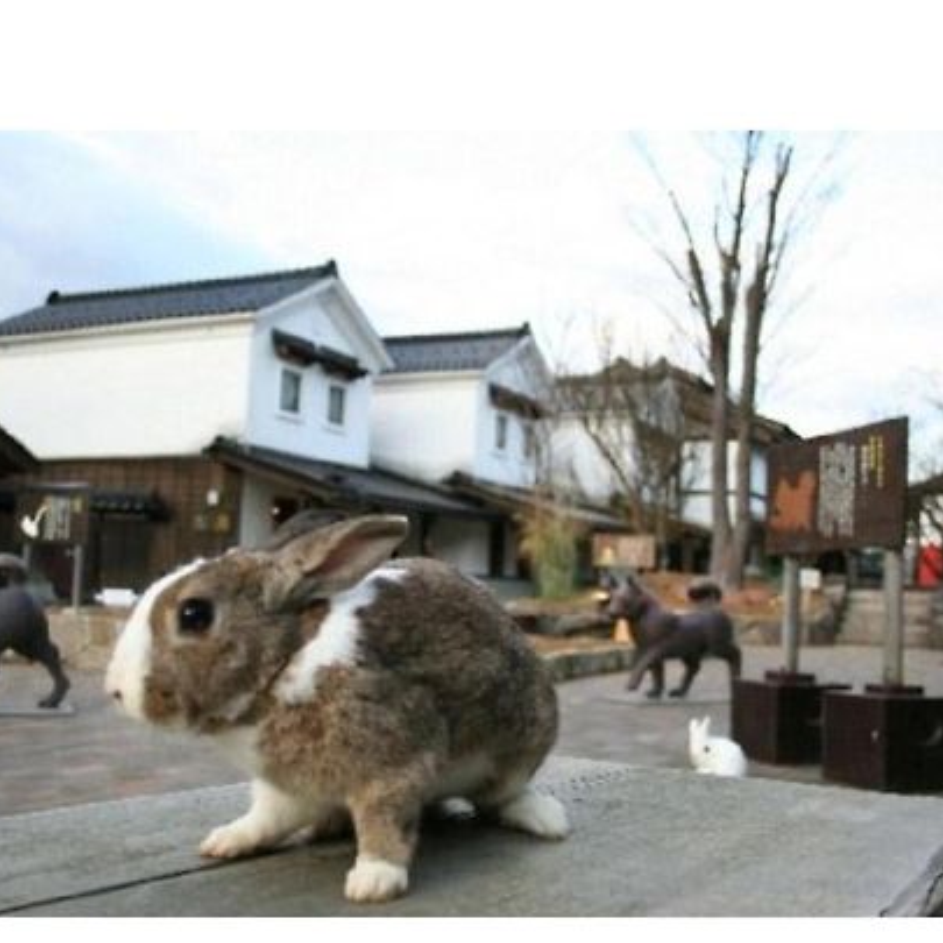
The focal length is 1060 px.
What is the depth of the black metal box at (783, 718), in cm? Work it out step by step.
Edge pixels: (777, 671), (777, 765)
Real span ≈ 27.4 cm
Apparent span = 765 - 671 = 94 px
Depth = focal length · real span / apparent span = 1060 · 27.4 / 94 = 309.0 cm
